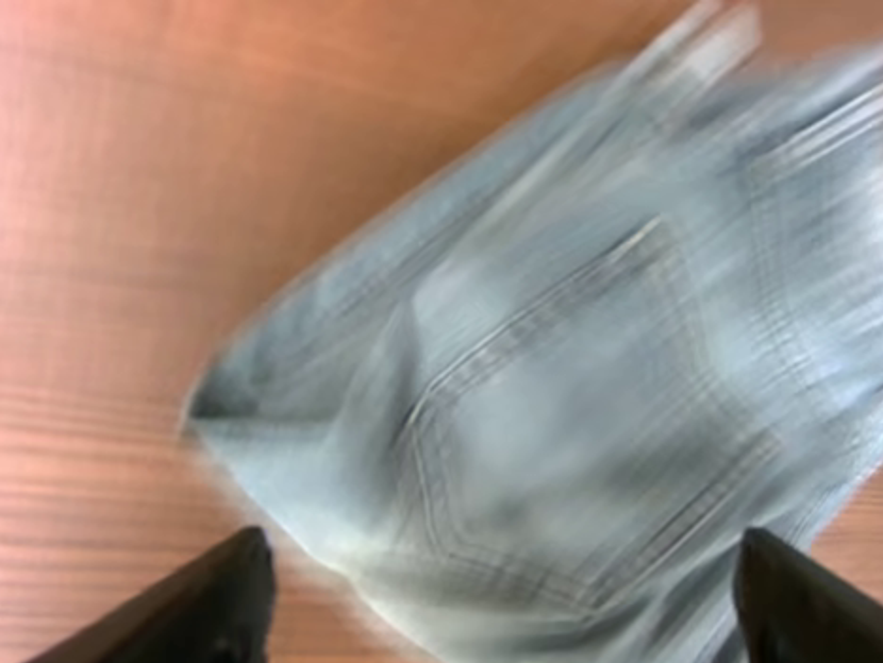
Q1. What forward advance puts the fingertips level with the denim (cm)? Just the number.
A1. 16

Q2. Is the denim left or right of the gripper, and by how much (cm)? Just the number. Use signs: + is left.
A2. -4

